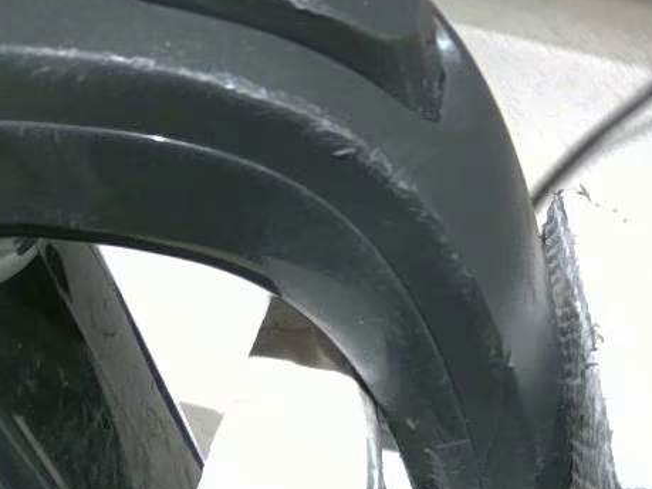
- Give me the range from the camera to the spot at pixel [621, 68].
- 56 centimetres
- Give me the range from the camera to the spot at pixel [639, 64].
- 56 centimetres
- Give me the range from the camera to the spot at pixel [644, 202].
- 50 centimetres
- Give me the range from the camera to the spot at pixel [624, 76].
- 56 centimetres
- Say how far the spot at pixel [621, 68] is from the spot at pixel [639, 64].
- 1 centimetre
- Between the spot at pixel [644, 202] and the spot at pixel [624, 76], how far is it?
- 10 centimetres
